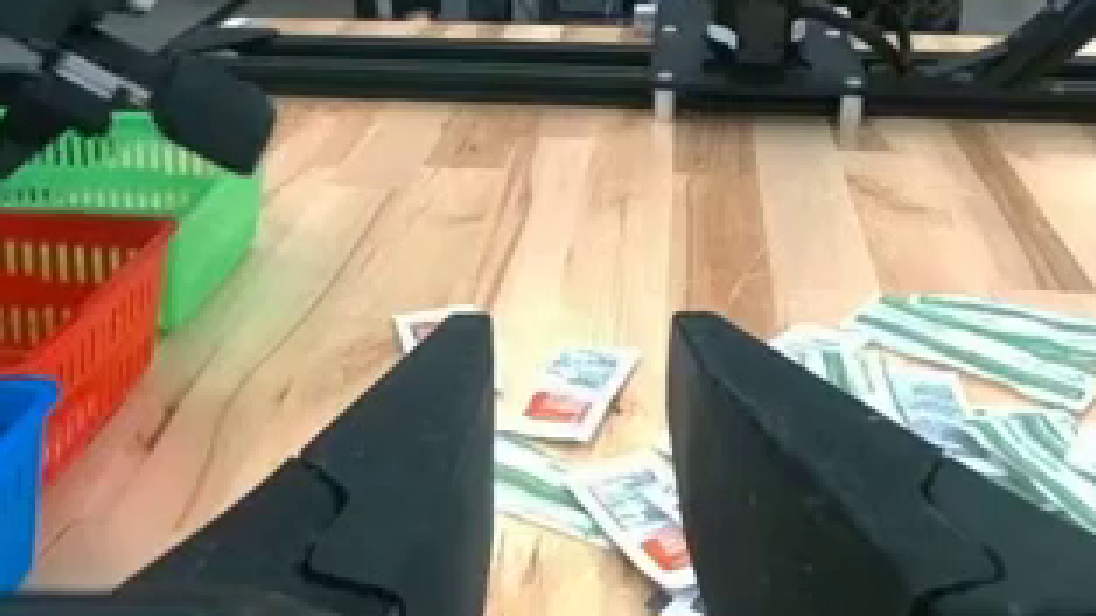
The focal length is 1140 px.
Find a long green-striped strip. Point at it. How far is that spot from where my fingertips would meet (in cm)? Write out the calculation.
Where the fingertips would meet: at (588, 374), depth ≈ 11.0 cm
Long green-striped strip: at (961, 351), depth ≈ 42.1 cm
Forward = object depth - fingertip depth = 42.1 - 11.0 = 31.1 cm
Right of the fingertips ≈ 16.8 cm
Down from the fingertips ≈ 4.7 cm
Distance = √(forward² + right² + down²) = √(31.1² + 16.8² + 4.7²) = 35.7 cm
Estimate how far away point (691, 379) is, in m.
0.095
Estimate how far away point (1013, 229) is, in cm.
51.7
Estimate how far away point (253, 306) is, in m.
0.468
